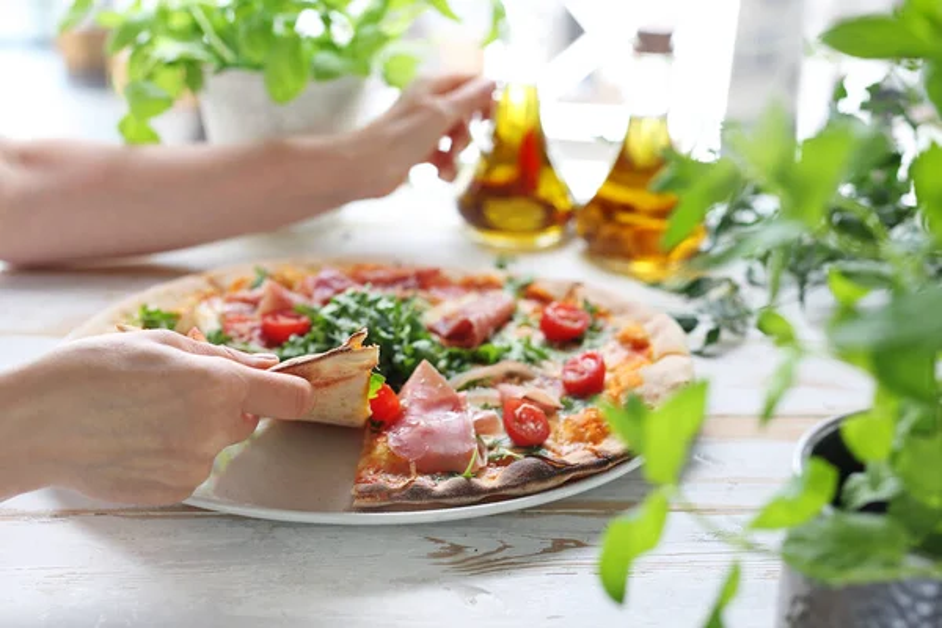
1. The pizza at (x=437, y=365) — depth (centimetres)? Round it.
Around 100 cm.
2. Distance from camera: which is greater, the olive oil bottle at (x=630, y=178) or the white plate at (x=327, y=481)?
The olive oil bottle is farther.
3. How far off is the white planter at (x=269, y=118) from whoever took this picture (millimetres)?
I'd say 1202 mm.
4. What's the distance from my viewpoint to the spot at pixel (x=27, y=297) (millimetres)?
The camera is 1123 mm from the spot at pixel (x=27, y=297).
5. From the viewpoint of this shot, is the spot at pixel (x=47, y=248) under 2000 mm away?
Yes
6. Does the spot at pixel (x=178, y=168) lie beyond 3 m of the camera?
No
